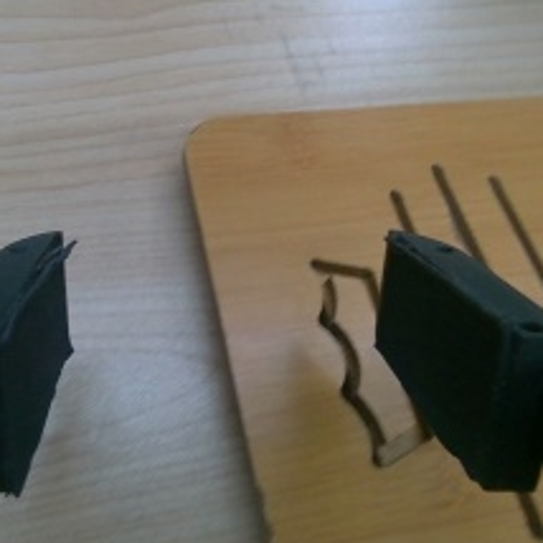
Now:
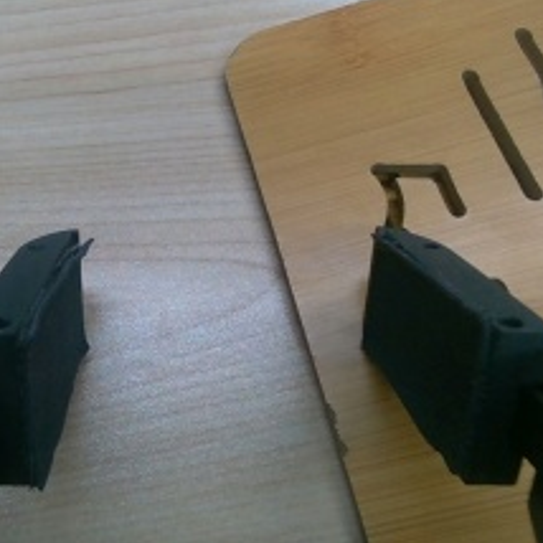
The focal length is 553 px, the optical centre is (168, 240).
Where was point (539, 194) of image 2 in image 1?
hidden
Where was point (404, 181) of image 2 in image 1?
[338, 279]
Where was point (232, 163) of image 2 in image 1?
[178, 257]
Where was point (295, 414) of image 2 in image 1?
[225, 501]
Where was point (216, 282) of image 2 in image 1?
[158, 373]
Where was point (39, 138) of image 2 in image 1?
[1, 231]
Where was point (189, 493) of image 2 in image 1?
out of view
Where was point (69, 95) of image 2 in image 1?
[31, 190]
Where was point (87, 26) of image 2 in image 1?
[51, 123]
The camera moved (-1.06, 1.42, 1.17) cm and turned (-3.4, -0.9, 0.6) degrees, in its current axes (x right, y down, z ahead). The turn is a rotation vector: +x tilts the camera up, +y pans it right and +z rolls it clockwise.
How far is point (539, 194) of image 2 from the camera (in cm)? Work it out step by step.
In image 1: hidden, so can't triangulate
Depth ≈ 10.0 cm
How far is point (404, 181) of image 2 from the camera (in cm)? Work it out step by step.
In image 1: (338, 279)
Lens distortion: small
With the camera's turn undone = (338, 279) rotated by (3.4, 0.9, -0.6) degrees = (347, 244)
Parallax in y = 244 − 181 = 63 px
Pixels from centre = 244 − 240 = 4 px
Depth = (focal length × move down − pixels from centre × move ahead) / parallax = (553 × 1.42 − 4 × 1.17) / 63 = (785.26 − 4.68) / 63 = 780.58 / 63 = 12.4 cm
